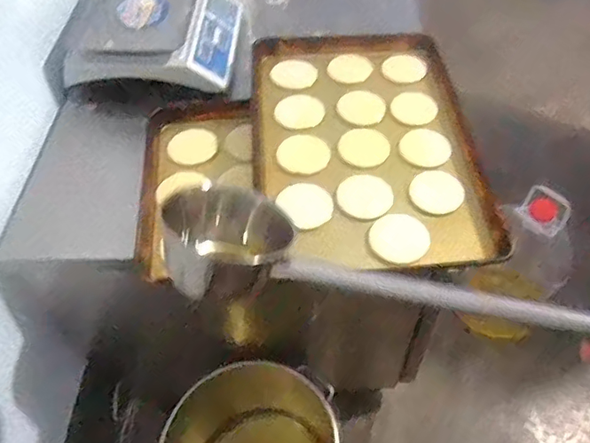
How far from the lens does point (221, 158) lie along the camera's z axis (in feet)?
3.346

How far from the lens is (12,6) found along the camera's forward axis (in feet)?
3.541

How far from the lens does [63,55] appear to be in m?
1.077

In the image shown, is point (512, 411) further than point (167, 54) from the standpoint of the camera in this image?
Yes

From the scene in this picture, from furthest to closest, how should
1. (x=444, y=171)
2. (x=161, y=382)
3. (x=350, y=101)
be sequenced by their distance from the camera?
(x=161, y=382) > (x=350, y=101) > (x=444, y=171)

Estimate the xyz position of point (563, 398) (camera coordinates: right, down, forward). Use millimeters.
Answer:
(780, 510, 1456)

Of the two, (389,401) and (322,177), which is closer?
(322,177)

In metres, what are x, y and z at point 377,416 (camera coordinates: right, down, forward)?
(0.237, 0.543, 1.468)

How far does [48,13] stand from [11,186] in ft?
1.241

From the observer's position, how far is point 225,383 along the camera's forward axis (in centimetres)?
144.0

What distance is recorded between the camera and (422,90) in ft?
3.447

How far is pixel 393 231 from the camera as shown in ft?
2.745

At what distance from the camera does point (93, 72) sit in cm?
109.3

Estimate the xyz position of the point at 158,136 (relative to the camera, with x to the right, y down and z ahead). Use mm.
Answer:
(-263, -170, 1055)

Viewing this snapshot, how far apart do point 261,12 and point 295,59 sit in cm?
28.8

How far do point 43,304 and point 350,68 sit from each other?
2.874ft

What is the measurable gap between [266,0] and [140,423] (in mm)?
1120

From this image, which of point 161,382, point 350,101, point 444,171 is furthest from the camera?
point 161,382

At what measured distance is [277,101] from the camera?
105.0 centimetres

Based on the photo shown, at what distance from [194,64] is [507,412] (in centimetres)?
123.4

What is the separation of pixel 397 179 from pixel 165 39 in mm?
592

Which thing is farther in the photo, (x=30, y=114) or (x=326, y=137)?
(x=30, y=114)

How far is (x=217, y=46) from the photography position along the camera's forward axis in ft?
3.851
